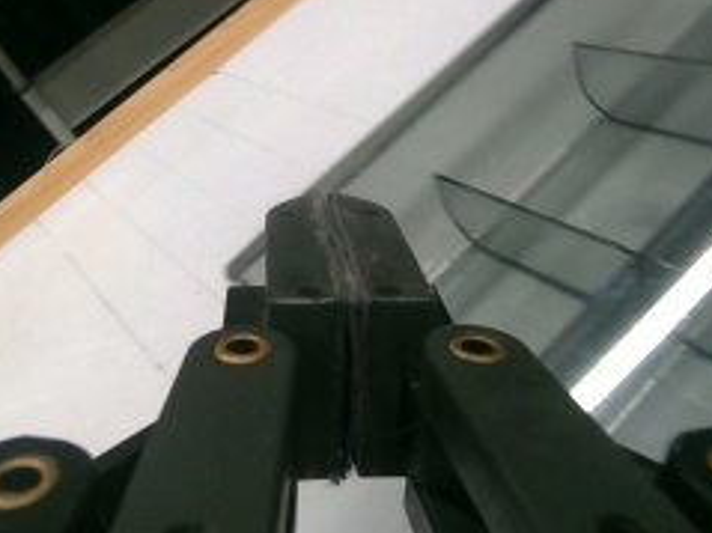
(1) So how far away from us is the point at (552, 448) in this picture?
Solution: Maybe 0.064 meters.
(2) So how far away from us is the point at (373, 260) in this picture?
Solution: Maybe 0.103 meters.
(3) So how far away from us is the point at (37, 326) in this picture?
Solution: Maybe 0.247 meters.
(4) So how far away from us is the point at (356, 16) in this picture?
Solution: Maybe 0.321 meters.
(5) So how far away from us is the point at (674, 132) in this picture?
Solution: Maybe 0.192 meters.
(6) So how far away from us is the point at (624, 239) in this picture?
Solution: Maybe 0.175 meters.
